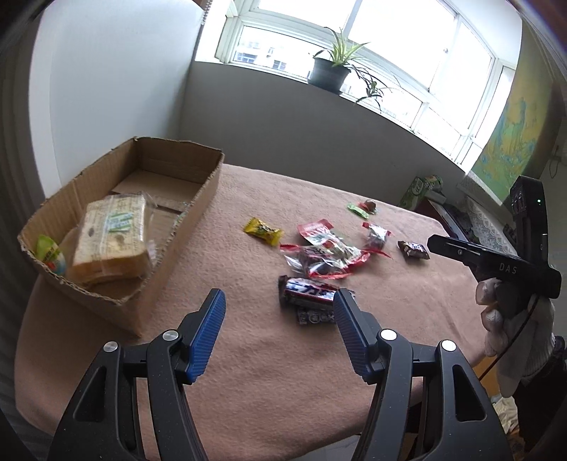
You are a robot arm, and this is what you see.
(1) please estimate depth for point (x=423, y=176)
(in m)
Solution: Approximately 0.921 meters.
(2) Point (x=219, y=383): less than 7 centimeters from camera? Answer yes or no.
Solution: No
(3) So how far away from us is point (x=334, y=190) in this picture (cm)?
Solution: Roughly 44.3 centimeters from the viewpoint.
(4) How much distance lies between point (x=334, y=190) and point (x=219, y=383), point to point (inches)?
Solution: Somewhere around 15.9 inches.
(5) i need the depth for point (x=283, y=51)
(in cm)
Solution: That's 104.1 centimeters.
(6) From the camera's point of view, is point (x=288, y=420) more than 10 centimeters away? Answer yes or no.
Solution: Yes
